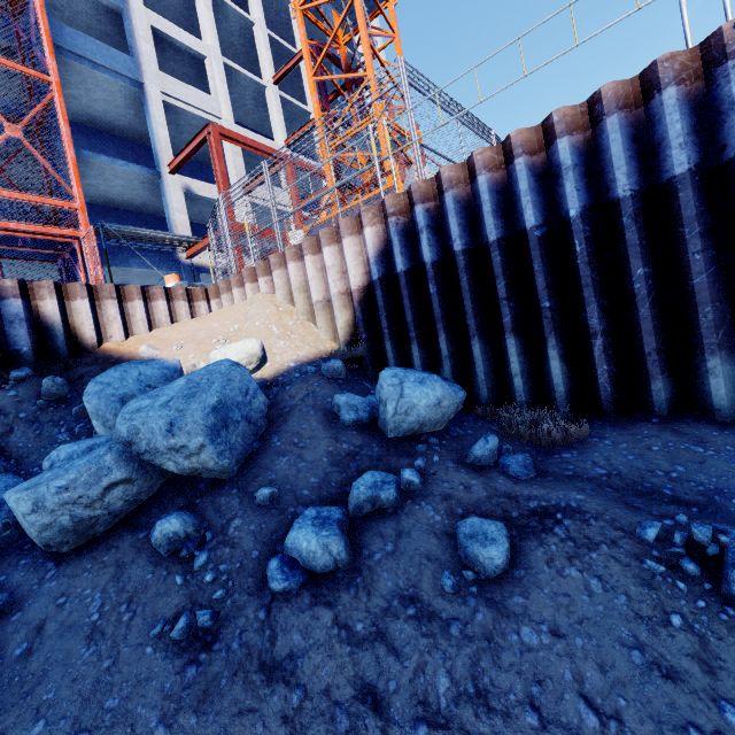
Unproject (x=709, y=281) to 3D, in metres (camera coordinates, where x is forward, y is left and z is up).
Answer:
(3.84, -3.57, 0.89)

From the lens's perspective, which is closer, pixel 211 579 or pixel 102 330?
pixel 211 579

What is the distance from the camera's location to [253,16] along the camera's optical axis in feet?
76.2

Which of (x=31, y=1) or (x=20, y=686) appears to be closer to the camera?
(x=20, y=686)

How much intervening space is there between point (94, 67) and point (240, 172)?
687 cm

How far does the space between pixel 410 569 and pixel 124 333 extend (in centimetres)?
770

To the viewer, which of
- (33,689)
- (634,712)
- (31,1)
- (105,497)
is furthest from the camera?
(31,1)

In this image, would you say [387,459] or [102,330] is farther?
[102,330]

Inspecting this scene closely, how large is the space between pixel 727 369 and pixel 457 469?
3.08m

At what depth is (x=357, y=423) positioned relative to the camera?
4422 mm

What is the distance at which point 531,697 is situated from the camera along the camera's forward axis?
6.68ft

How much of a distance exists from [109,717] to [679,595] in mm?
3489

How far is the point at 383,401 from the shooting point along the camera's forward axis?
420cm

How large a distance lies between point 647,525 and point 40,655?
4.32 meters

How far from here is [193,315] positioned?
9.12 meters

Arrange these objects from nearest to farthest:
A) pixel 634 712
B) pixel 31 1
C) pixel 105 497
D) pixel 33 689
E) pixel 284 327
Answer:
pixel 634 712 → pixel 33 689 → pixel 105 497 → pixel 284 327 → pixel 31 1

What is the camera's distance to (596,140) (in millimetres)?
4312

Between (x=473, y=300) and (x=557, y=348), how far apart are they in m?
1.31

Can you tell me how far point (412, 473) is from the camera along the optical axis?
3459 millimetres

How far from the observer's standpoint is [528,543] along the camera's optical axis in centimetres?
275

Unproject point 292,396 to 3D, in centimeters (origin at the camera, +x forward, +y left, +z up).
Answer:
(518, 106, -41)

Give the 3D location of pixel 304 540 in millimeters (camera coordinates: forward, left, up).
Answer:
(2906, 495, -1367)

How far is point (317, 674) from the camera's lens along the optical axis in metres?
2.33
